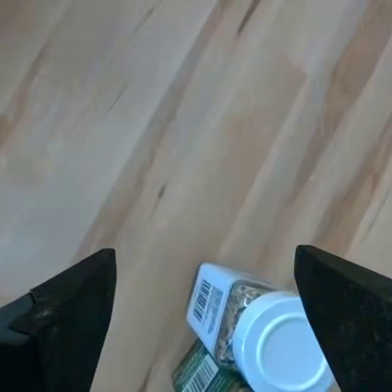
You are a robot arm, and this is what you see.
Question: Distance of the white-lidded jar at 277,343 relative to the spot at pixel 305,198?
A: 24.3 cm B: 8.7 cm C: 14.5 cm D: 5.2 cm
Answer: C

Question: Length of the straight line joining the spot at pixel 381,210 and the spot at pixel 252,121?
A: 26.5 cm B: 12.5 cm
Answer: B

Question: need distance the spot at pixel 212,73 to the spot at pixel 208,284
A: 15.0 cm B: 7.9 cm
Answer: A

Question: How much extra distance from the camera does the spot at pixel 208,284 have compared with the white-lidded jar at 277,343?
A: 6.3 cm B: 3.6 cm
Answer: A

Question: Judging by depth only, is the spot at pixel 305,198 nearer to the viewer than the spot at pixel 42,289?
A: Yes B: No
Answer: B

